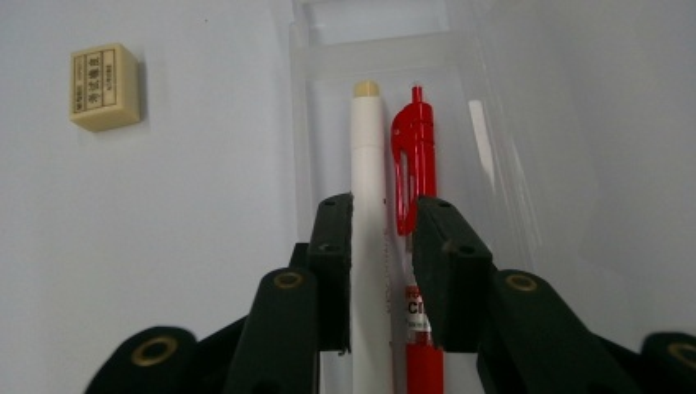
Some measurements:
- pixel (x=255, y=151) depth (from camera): 14.5 centimetres.
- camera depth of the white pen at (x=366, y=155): 13.0 centimetres.
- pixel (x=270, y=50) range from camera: 15.8 centimetres.
